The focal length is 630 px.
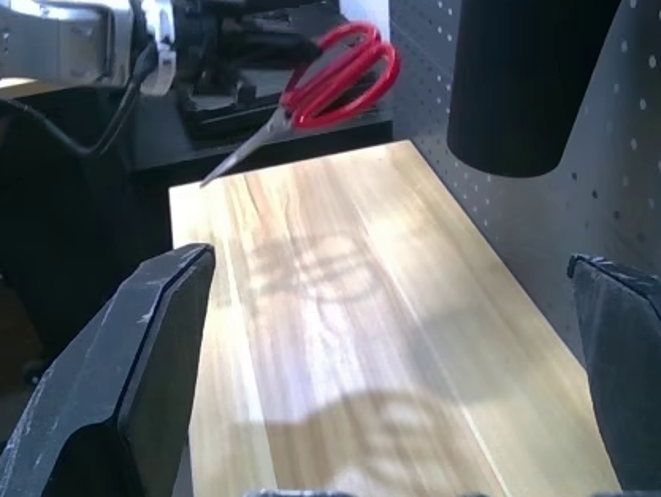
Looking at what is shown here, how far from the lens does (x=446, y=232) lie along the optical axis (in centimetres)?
61.0

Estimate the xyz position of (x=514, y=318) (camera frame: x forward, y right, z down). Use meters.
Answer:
(0.512, 0.150, 0.057)

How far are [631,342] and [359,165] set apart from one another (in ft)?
2.082

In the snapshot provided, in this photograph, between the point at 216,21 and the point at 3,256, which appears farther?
the point at 3,256

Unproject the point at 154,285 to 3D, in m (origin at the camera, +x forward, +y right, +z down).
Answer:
(0.104, -0.029, 0.006)

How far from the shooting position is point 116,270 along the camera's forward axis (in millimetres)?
1014

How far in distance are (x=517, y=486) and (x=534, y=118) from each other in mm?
236

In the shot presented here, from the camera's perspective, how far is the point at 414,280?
22.04 inches

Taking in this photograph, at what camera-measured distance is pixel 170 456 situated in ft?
0.322

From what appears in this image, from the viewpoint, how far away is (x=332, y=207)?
2.173 feet

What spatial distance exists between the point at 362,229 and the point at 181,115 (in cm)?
56.2

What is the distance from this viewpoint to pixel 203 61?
0.381 m

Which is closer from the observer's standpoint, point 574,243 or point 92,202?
point 574,243

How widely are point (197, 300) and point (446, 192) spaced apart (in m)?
0.572

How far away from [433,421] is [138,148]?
28.65 inches

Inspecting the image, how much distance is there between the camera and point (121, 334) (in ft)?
0.305

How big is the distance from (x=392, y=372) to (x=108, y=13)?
0.310 metres

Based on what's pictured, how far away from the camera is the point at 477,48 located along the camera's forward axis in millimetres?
282

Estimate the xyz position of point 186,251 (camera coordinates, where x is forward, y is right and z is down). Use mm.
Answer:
(119, -27, 1)

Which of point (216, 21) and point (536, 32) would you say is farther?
point (216, 21)

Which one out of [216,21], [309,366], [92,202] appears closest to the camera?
[216,21]

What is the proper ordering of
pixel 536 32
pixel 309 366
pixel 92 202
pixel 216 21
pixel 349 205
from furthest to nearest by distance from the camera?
pixel 92 202 > pixel 349 205 > pixel 309 366 > pixel 216 21 > pixel 536 32

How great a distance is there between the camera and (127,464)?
83 millimetres
